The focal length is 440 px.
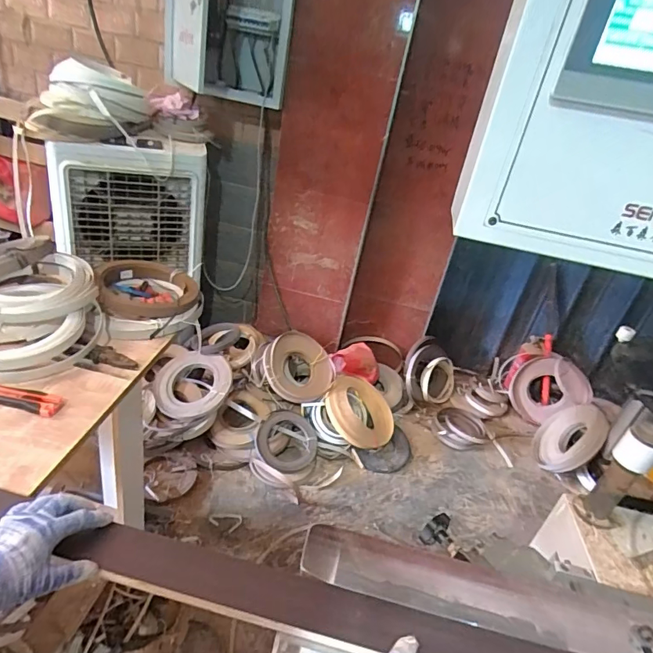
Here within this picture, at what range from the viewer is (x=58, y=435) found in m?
0.643

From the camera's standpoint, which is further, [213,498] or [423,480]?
[423,480]

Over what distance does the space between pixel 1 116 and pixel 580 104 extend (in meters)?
2.761

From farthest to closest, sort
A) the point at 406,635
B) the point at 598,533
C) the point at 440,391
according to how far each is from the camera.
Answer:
the point at 440,391 > the point at 598,533 > the point at 406,635

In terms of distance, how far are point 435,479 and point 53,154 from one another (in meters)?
1.968

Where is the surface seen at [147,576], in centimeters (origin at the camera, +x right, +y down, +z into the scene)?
(-19.7, 27.4, 48.0)

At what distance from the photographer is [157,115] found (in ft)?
6.155

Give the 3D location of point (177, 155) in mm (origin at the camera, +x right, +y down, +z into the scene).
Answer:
(-623, -715, 1812)

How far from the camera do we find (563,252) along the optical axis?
1.574 feet

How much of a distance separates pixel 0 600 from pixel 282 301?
1647mm

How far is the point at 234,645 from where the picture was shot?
3.784 feet

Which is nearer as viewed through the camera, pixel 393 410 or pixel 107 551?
pixel 107 551

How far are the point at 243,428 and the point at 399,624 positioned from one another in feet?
4.117

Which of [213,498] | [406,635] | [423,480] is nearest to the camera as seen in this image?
[406,635]

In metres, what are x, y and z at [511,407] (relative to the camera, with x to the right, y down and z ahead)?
(0.875, 0.386, 2.113)

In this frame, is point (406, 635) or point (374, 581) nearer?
point (406, 635)

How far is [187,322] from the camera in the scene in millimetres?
898

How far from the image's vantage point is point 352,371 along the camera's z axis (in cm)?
188.1

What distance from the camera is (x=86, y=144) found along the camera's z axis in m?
1.721

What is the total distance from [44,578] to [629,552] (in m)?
1.136

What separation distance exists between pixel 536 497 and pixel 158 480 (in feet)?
4.638

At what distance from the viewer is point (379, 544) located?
0.563 meters

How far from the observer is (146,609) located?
1.170m
